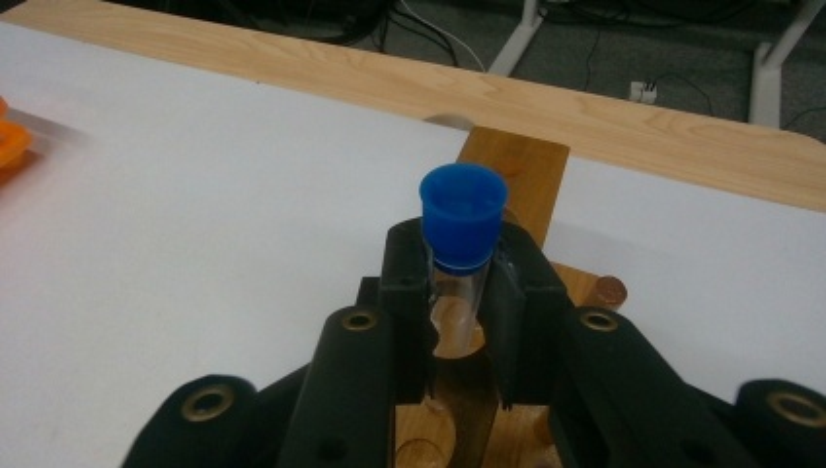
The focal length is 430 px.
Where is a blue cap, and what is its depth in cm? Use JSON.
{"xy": [462, 190], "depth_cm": 6.8}
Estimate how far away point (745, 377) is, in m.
0.176
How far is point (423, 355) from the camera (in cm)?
7.5
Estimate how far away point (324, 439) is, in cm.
4.8
